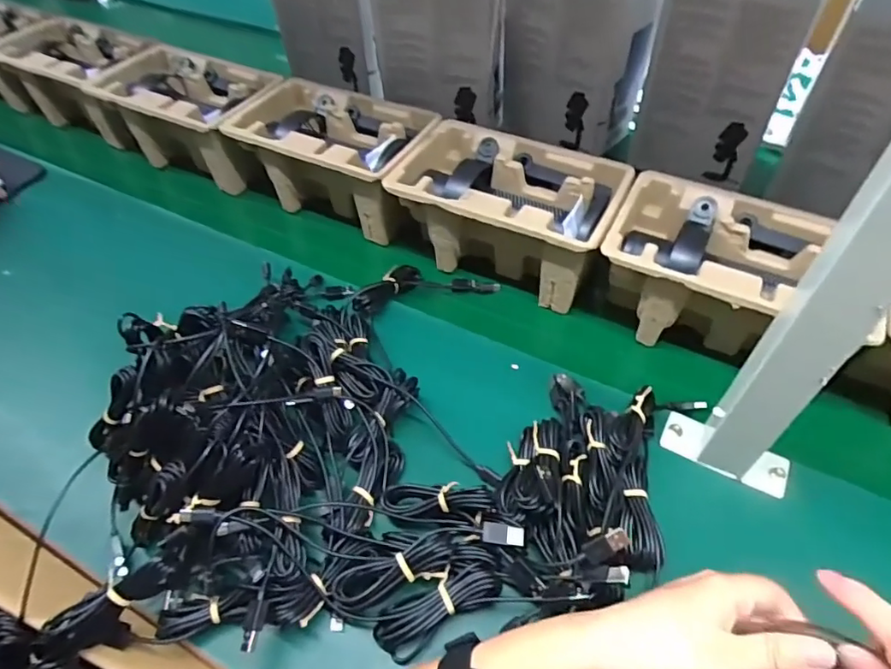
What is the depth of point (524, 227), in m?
0.548
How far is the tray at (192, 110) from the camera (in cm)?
73.5
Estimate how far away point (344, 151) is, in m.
0.618
